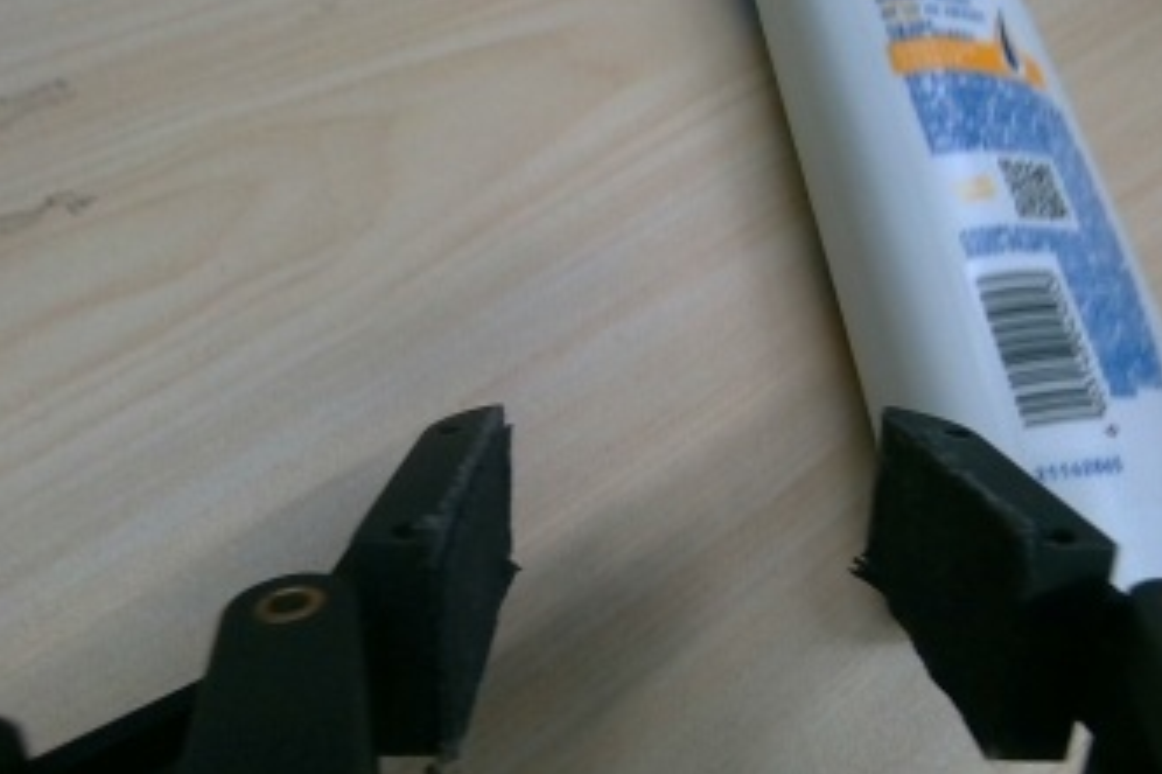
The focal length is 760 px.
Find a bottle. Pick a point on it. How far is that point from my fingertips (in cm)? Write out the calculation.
Where the fingertips would meet: pixel (691, 464), depth ~ 11.4 cm
Bottle: pixel (1009, 337), depth ~ 11.9 cm
Forward = object depth - fingertip depth = 11.9 - 11.4 = 0.5 cm
Right of the fingertips ~ 5.0 cm
Down from the fingertips ~ -1.9 cm
Straight-line distance = sqrt(forward**2 + right**2 + down**2) = sqrt(0.5**2 + 5.0**2 + (-1.9)**2) = 5.4 cm
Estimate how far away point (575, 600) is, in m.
0.13
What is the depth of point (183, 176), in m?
0.15
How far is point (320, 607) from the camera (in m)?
0.07
